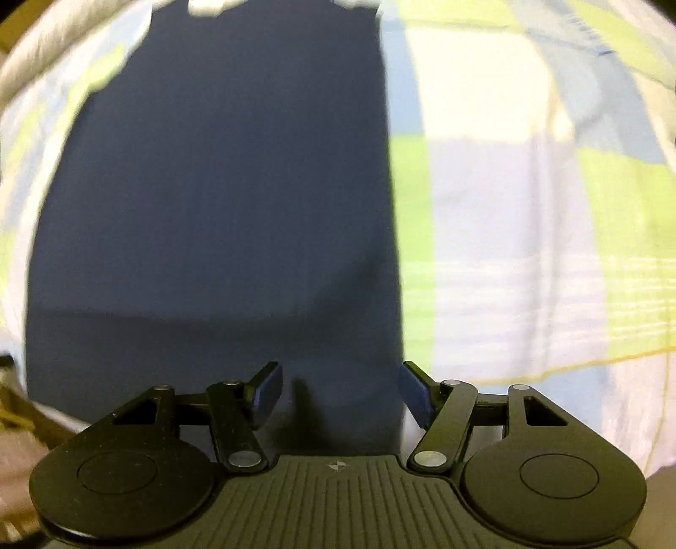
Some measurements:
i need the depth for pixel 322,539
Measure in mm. Looking through the camera, pixel 322,539 is about 37 mm away.
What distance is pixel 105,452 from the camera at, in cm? From where the picture was taken, pixel 105,452 is about 4.9 cm away.
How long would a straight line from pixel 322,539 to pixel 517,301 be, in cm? The segment joining pixel 322,539 and pixel 517,301 has a length of 20.3 cm.
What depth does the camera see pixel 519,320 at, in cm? Pixel 519,320 lies at roughly 19.0 cm from the camera.
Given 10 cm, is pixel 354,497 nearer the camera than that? Yes
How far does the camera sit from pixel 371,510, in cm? The z-distance from the camera to pixel 371,510 is 4.4 cm.
